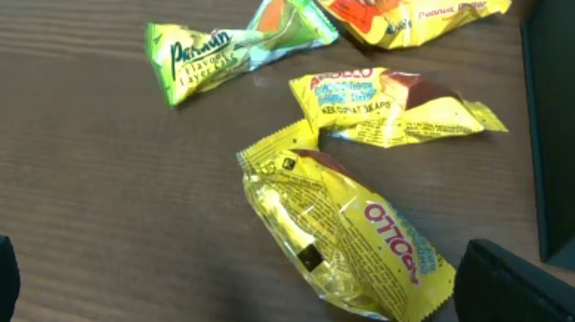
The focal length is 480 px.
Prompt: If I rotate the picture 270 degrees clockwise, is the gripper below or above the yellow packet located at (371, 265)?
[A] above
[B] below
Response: B

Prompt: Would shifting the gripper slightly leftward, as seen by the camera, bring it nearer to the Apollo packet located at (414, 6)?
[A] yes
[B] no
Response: B

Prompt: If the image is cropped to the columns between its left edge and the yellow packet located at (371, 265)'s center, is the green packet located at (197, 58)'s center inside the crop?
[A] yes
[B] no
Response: A

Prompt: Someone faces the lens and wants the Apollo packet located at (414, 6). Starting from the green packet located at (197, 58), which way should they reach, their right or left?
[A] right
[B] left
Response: B

